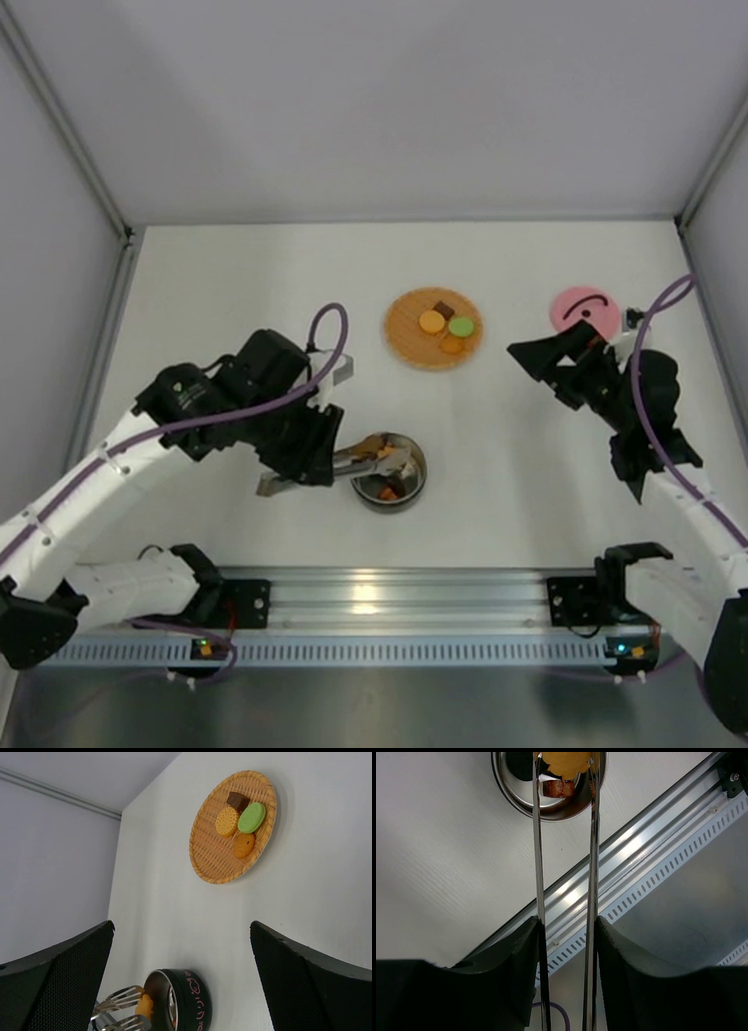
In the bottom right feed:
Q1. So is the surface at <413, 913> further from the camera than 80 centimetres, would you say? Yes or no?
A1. no

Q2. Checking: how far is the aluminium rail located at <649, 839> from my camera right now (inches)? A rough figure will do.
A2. 15 inches

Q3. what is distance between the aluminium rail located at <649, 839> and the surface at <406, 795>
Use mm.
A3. 336 millimetres

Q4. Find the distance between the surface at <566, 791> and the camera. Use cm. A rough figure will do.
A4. 27 centimetres

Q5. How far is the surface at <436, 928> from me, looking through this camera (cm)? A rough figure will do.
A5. 32 centimetres

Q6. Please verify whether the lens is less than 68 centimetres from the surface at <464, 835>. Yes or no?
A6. yes

